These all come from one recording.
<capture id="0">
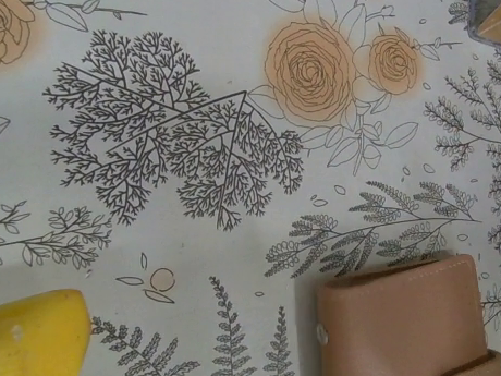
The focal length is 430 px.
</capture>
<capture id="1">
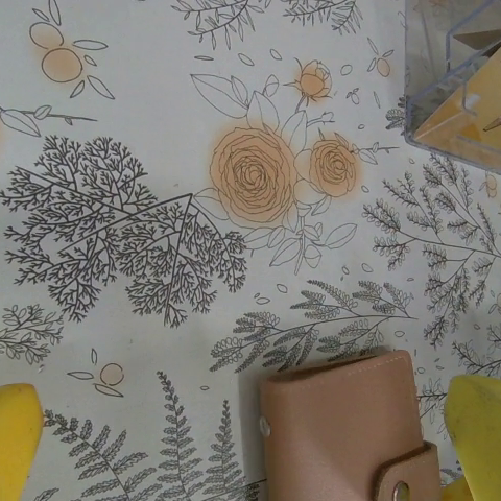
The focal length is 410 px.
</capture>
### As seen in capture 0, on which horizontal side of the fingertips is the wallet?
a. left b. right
b

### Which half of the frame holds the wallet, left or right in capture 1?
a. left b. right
b

